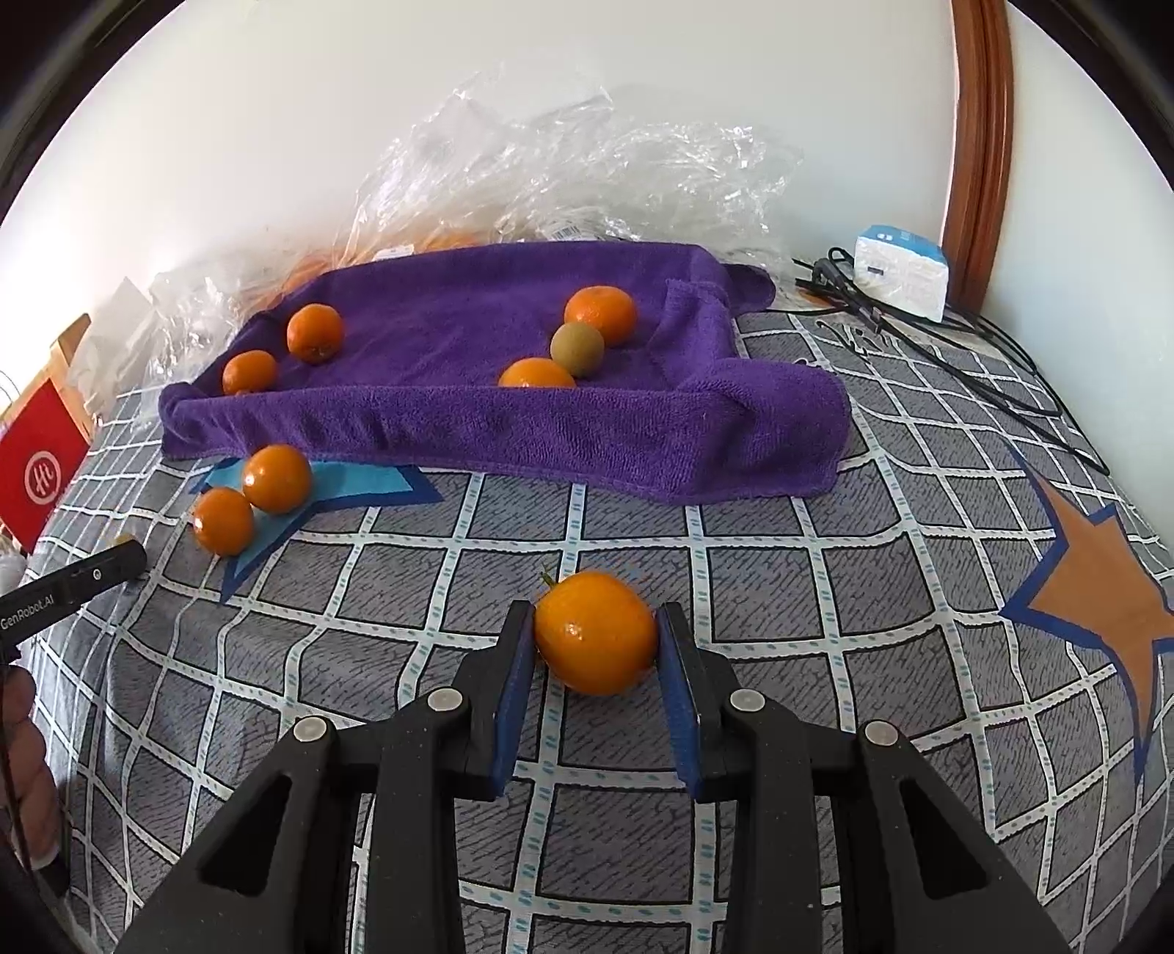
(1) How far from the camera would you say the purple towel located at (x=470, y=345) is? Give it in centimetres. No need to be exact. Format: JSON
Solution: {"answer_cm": 25}
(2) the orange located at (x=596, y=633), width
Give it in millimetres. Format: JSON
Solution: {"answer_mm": 31}
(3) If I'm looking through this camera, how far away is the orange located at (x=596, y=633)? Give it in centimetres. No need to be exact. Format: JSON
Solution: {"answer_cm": 10}
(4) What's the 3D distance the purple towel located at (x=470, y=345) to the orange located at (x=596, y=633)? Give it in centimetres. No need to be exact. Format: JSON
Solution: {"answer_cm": 21}
